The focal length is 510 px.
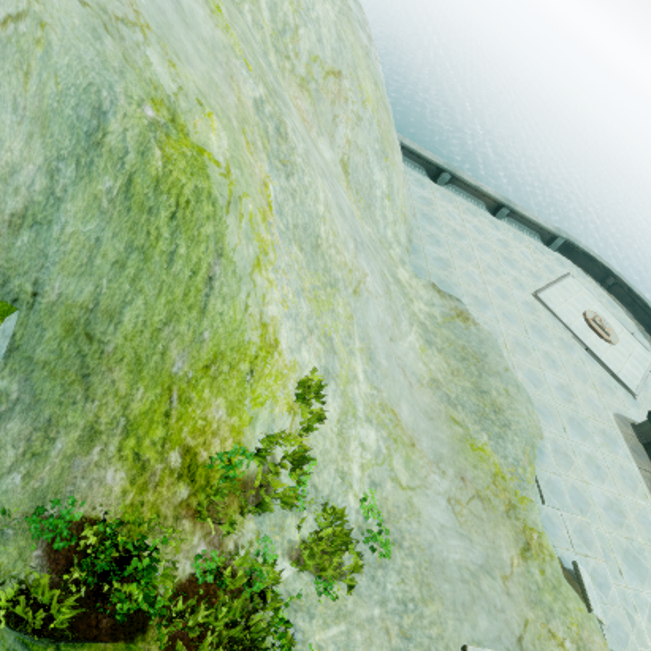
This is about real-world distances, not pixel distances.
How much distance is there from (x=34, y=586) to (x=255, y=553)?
9.44ft

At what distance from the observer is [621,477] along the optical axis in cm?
1606

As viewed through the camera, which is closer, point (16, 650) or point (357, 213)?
point (16, 650)

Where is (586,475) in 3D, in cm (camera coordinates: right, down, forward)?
(772, 452, 1508)

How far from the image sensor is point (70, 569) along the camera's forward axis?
5.30 metres

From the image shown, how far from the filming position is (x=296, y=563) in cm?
727

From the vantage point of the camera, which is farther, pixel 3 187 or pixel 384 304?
pixel 384 304

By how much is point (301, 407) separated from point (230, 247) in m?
2.89

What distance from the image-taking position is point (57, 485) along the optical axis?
545 cm

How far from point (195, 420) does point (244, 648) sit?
299 cm

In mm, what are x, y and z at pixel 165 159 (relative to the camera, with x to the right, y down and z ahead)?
(-1538, -1564, 4931)

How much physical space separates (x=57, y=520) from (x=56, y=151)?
386cm

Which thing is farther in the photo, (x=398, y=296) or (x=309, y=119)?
(x=398, y=296)

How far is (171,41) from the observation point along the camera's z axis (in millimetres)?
5831

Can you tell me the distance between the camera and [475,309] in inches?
727

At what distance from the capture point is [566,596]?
34.5ft

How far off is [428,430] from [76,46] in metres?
9.73

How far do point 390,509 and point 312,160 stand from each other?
22.7ft

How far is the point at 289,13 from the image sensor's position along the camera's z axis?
1280 centimetres

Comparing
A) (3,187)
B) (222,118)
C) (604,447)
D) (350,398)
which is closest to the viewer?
(3,187)

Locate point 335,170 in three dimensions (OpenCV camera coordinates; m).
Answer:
(0.21, -4.03, 13.85)

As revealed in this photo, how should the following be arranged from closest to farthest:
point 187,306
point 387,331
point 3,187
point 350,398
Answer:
point 3,187, point 187,306, point 350,398, point 387,331

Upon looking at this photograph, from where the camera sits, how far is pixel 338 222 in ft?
35.4
